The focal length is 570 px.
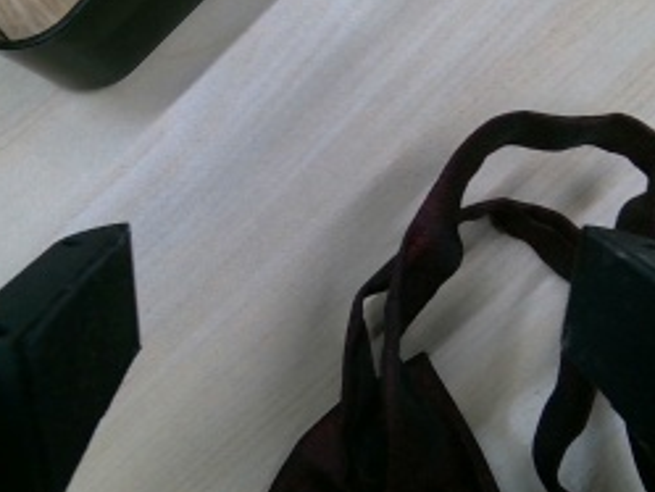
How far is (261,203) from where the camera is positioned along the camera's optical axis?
0.140m

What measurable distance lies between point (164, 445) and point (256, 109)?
8.6 cm

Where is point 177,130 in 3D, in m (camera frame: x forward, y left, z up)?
(0.144, 0.038, 0.029)

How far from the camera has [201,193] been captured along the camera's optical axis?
142mm

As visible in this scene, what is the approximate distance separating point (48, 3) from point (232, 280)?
82mm

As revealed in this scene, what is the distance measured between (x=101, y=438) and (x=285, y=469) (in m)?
0.048

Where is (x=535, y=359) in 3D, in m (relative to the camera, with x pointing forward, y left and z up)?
(0.132, -0.048, -0.026)

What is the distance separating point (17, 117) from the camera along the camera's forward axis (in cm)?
14.9

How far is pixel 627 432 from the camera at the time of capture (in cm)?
12.8

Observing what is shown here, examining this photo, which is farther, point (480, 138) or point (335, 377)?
point (335, 377)

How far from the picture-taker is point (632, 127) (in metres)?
0.129

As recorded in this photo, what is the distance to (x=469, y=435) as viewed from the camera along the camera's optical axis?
0.127 meters

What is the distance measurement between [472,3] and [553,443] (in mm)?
104

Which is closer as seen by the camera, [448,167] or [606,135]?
[448,167]

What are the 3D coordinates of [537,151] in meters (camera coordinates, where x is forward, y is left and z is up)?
(0.135, -0.049, 0.022)

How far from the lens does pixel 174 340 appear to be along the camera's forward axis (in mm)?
140

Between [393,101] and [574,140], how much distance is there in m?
0.042

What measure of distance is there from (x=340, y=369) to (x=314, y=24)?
85 millimetres

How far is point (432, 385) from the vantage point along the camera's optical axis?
130mm

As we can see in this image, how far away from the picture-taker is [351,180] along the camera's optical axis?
5.45 inches

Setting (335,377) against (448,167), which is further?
(335,377)
